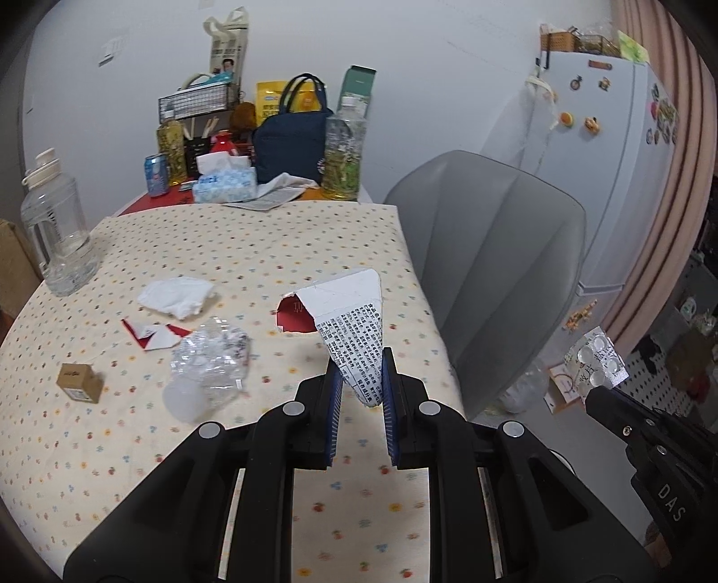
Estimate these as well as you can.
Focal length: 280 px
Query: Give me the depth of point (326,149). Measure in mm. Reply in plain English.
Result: The z-distance from the camera to point (326,149) is 538mm.
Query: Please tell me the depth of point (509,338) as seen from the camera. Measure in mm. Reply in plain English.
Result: Along the camera's viewing axis, point (509,338) is 461mm out.
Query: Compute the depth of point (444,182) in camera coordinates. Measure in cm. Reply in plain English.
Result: Point (444,182) sits 59.0cm from the camera.
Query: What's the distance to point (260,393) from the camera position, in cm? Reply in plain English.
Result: From where the picture was taken, point (260,393) is about 21.4cm away.
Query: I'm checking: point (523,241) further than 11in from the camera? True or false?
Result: true
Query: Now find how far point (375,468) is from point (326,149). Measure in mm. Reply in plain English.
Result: The distance from point (326,149) to point (375,468) is 570mm.
